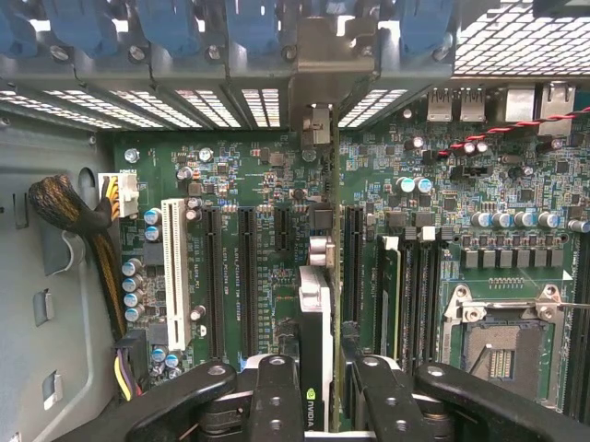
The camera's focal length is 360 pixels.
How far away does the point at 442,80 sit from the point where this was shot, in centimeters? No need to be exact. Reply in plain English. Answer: From where the picture was taken, the point at 442,80 is about 10cm away.
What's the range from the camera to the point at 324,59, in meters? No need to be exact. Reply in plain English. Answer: The depth of the point at 324,59 is 0.10m.
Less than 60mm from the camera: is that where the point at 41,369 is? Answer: no
